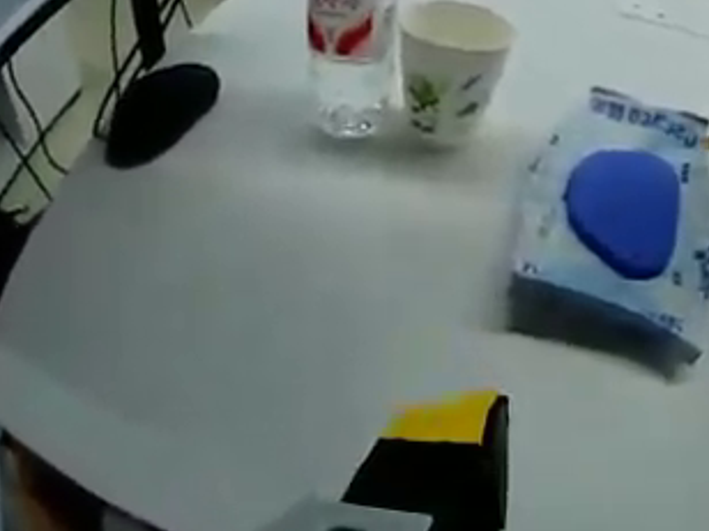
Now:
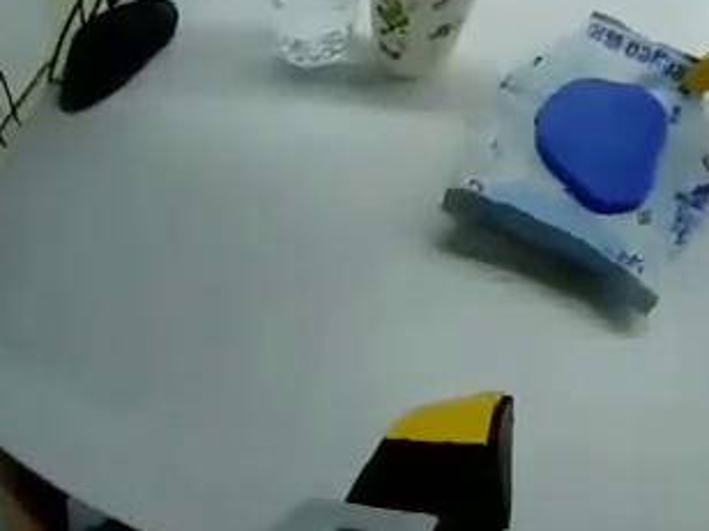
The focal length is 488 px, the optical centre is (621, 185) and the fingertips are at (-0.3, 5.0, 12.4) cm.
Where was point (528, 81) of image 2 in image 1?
[552, 161]
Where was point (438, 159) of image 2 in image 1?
[474, 229]
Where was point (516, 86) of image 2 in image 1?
[544, 168]
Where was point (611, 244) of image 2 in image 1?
[651, 308]
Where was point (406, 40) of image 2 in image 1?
[437, 116]
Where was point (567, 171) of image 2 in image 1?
[600, 242]
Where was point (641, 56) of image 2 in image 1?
[643, 121]
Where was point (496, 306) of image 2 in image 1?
[530, 362]
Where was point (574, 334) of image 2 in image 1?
[604, 382]
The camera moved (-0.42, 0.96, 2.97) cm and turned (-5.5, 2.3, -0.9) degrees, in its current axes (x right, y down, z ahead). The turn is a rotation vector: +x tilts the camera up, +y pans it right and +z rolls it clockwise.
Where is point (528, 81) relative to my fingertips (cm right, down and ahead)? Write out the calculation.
In image 1: (552, 161)
Lens distortion: too large to triangulate
Depth by eye ~ 28.2 cm
Right of the camera ~ -5.6 cm
Down from the camera ~ -6.2 cm
Offset = (right, down, depth) - fingertips = (-5.6, -6.2, 28.2) - (-0.3, 5.0, 12.4) = (-5.3, -11.2, 15.8) cm
Is that point where the fingertips would close? no
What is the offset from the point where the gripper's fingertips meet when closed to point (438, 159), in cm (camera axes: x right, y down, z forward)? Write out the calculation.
In image 1: (474, 229)
Lens distortion: too large to triangulate
Depth by eye ~ 23.5 cm
Right of the camera ~ -9.3 cm
Down from the camera ~ -1.3 cm
Offset = (right, down, depth) - fingertips = (-9.3, -1.3, 23.5) - (-0.3, 5.0, 12.4) = (-9.0, -6.3, 11.1) cm
Is that point where the fingertips would close? no
